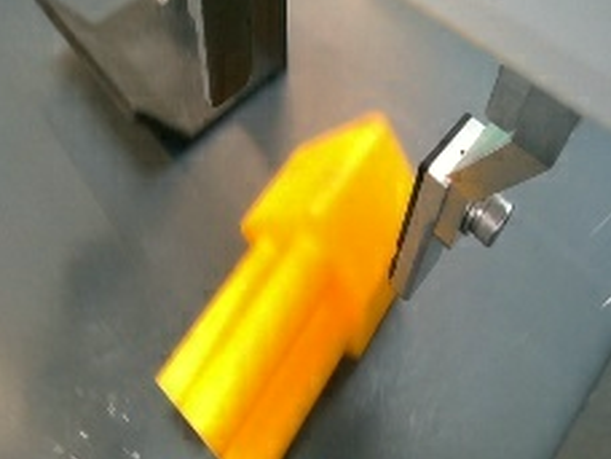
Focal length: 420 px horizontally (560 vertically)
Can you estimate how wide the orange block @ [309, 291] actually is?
Looks like 2.2 inches.

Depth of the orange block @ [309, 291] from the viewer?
Maybe 5.6 inches.

